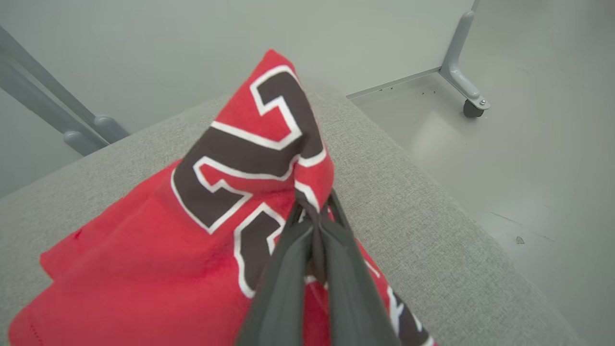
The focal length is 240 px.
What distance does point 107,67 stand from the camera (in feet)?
1.46

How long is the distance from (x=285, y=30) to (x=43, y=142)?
57.8cm

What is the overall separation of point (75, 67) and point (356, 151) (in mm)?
540

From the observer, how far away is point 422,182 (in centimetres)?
22.5

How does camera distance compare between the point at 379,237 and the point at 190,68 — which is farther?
the point at 190,68

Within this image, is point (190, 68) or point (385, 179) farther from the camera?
point (190, 68)

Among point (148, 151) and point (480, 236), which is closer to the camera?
point (480, 236)

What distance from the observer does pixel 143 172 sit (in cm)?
25.1

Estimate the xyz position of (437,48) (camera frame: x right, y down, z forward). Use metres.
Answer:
(0.427, -0.403, 0.772)

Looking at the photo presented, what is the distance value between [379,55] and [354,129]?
1.811 ft

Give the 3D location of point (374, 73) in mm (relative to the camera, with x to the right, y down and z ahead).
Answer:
(211, -311, 753)

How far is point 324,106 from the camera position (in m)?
0.30

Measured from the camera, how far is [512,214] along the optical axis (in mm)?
521

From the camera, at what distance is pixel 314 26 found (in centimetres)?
56.9

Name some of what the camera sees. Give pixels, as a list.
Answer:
- floor (528,144)
- frame leg (450,63)

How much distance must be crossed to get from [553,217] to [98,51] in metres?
0.99

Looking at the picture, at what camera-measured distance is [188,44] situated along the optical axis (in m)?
0.48

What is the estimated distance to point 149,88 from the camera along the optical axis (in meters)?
0.51
